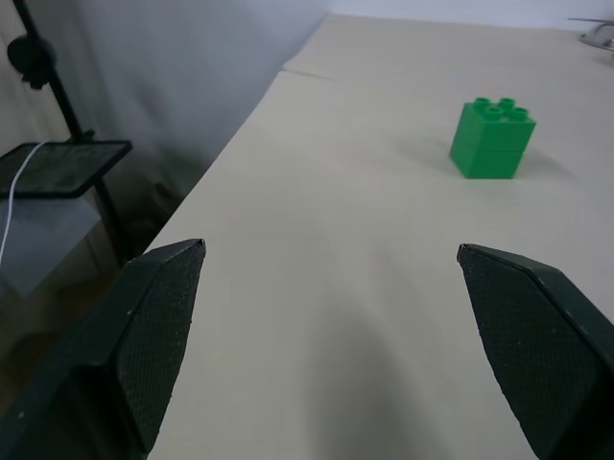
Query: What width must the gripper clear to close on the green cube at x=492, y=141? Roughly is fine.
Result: 46 mm
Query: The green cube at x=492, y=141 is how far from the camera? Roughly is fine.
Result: 232 mm
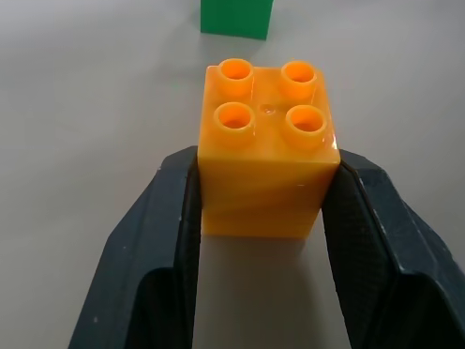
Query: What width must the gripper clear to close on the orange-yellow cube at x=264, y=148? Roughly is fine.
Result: 32 mm
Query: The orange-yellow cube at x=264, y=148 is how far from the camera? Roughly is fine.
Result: 85 mm
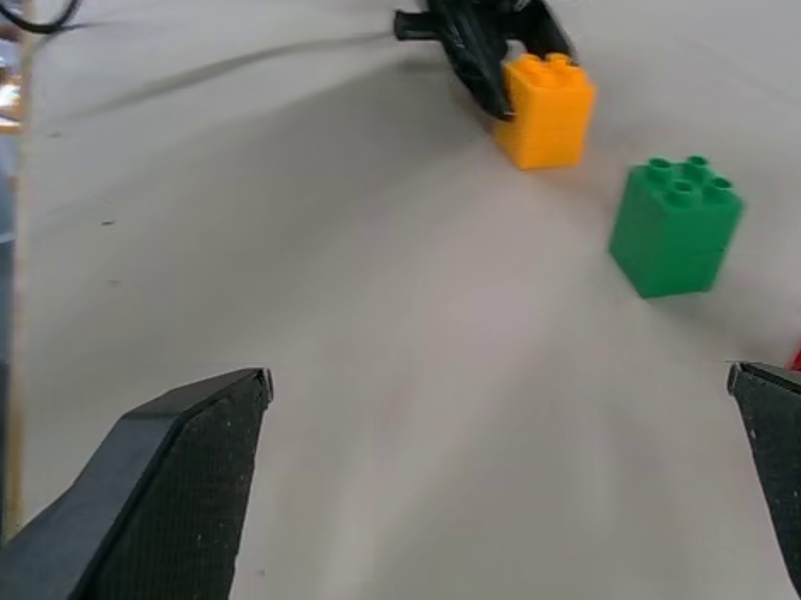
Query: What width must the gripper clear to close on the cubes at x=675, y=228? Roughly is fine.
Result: 40 mm
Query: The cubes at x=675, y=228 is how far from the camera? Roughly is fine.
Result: 224 mm
